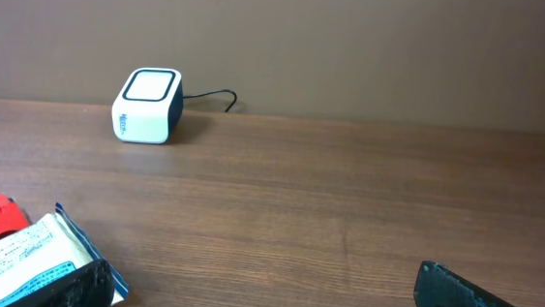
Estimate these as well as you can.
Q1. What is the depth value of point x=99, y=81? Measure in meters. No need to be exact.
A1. Roughly 0.62m from the viewpoint.

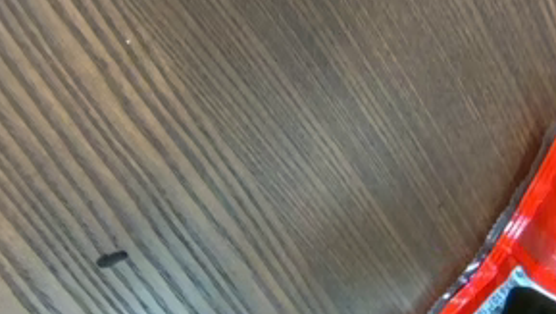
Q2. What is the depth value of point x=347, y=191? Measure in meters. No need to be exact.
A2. Roughly 0.25m from the viewpoint.

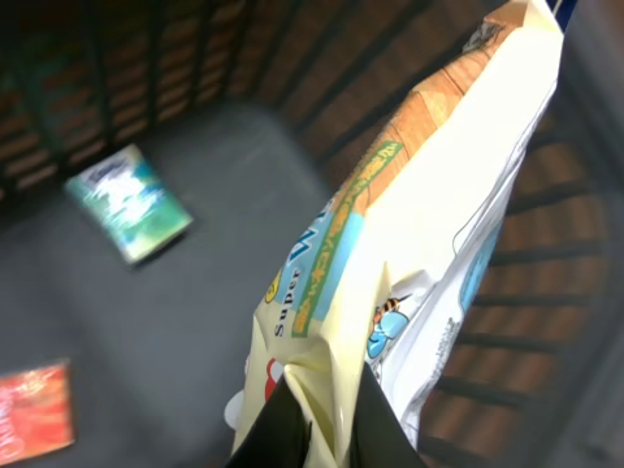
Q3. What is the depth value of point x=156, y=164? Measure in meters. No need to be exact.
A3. Roughly 0.35m from the viewpoint.

